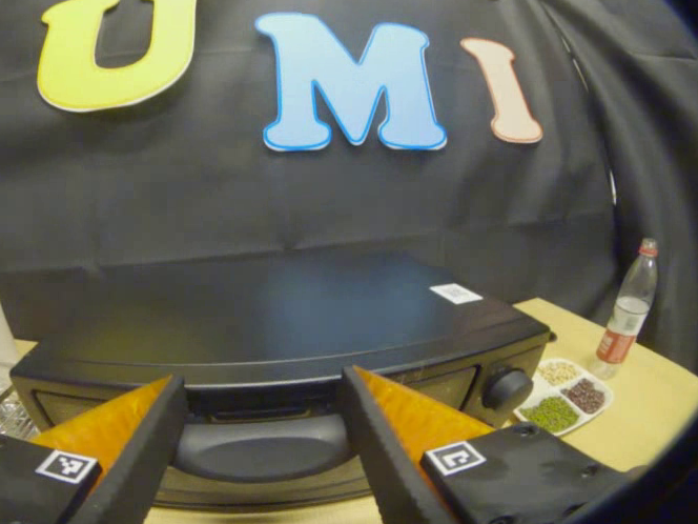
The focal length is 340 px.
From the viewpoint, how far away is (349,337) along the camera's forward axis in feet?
0.68

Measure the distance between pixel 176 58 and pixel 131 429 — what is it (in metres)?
0.59

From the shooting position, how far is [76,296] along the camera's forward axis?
429mm

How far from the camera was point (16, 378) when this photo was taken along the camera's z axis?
11.0 centimetres

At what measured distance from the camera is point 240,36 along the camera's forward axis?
0.44m

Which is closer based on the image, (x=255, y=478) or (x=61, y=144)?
(x=255, y=478)

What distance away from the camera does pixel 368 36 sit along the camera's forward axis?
52.8 cm

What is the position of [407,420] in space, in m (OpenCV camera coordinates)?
(0.025, 0.065, 0.111)

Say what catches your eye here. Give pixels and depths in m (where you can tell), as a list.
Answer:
- black electric oven (271, 320): 0.230 m
- plastic bottle (629, 307)

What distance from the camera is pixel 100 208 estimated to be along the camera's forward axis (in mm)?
416

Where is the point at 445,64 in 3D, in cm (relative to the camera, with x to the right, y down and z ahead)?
(24.5, -46.1, 59.6)

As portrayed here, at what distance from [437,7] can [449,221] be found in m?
0.59

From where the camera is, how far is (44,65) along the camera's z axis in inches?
11.87

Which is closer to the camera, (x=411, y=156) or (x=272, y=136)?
(x=272, y=136)

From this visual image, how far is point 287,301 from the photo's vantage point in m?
0.27

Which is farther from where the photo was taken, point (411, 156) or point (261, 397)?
point (411, 156)

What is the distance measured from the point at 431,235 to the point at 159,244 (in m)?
0.48

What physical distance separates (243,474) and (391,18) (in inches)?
32.13
